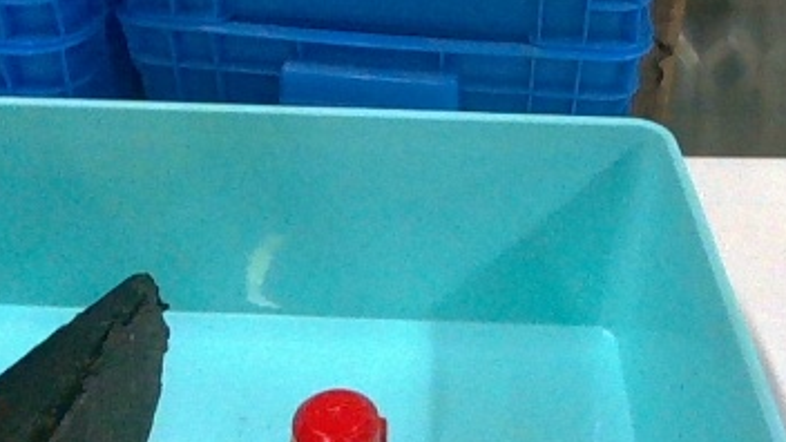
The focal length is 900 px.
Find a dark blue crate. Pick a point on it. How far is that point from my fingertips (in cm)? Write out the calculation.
Where the fingertips would meet: pixel (535, 313), depth ≈ 10.1 cm
Dark blue crate: pixel (188, 61), depth ≈ 53.7 cm
Forward = object depth - fingertip depth = 53.7 - 10.1 = 43.6 cm
Right of the fingertips ≈ -17.0 cm
Down from the fingertips ≈ -5.3 cm
Total distance = √(forward² + right² + down²) = √(43.6² + (-17.0)² + (-5.3)²) = 47.1 cm
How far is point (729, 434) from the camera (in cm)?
24.5
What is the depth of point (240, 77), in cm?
53.9
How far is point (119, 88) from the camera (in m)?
0.556
